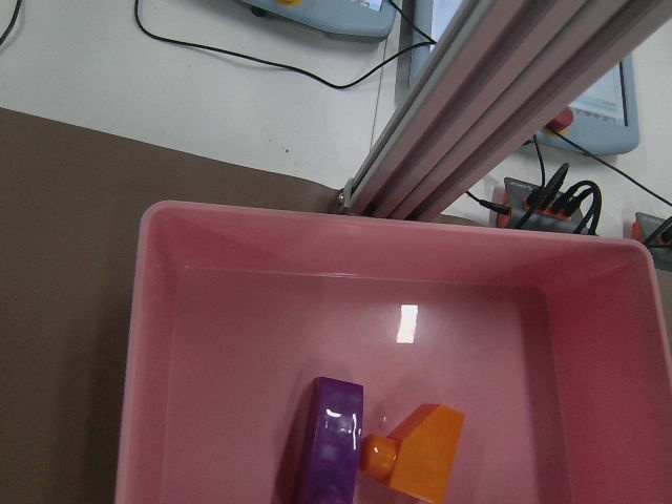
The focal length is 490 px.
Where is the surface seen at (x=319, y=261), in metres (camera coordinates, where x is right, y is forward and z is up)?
(-0.013, 0.372, -0.005)

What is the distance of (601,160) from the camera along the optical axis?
1.921 ft

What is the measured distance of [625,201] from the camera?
1.921 feet

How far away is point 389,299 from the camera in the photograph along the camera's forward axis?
15.62 inches

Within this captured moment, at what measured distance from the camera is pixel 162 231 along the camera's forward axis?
309 millimetres

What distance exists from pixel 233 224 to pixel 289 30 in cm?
34.9

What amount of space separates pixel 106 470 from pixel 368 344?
0.21 meters

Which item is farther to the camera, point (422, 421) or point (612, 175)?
point (612, 175)

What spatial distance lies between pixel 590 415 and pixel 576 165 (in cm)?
32.1

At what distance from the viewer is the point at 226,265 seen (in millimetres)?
374

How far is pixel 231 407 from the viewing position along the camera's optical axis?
35.8 centimetres

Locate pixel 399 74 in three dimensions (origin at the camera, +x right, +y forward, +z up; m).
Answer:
(0.074, 0.575, 0.213)

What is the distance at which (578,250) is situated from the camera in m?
0.36

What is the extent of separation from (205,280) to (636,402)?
33.6 centimetres

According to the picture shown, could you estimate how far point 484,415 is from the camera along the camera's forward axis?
1.274 ft

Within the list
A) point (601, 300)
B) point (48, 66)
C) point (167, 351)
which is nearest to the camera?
point (167, 351)

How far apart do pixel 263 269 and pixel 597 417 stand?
0.29 metres

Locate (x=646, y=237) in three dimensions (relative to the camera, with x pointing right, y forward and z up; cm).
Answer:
(34.9, 54.8, 1.9)

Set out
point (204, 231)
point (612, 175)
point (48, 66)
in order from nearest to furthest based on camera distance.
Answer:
point (204, 231) → point (48, 66) → point (612, 175)

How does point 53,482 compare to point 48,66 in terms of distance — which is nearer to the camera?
point 53,482

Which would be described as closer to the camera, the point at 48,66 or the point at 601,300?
the point at 601,300

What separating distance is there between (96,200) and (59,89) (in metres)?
0.21

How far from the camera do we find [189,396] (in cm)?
35.5
